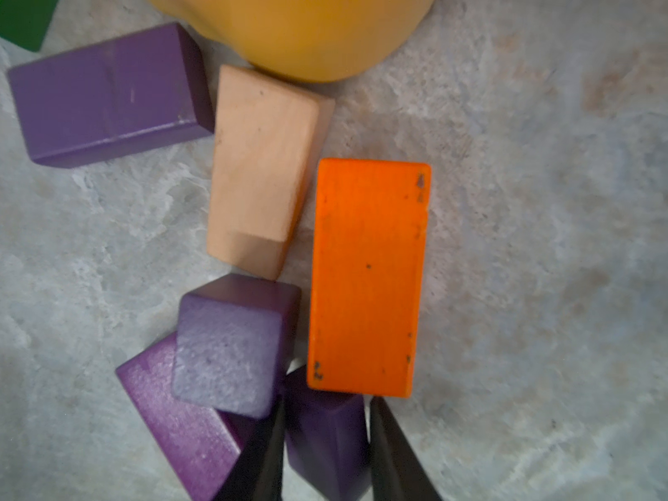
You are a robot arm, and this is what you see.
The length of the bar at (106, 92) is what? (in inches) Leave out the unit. 2.3
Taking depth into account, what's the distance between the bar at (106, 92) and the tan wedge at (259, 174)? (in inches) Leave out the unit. 2.1
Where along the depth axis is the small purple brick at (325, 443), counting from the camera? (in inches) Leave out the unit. 3.0
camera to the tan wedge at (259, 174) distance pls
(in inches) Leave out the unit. 3.3
